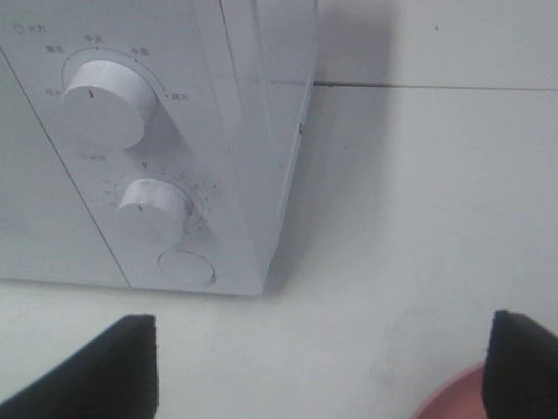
Operator: tool tip to the microwave at [130, 85], in tool frame
Reply in plain English.
Robot: Estimate: 0.080 meters left, 0.030 meters up and 0.157 meters forward.
Operator: At what distance from the camera does the round button at [109, 105] appear? Reply in plain English.
Robot: About 0.254 meters.
Operator: how much left or right till im lined up with the round button at [109, 105]
Reply in plain English.
Robot: Something like 0.088 meters left.
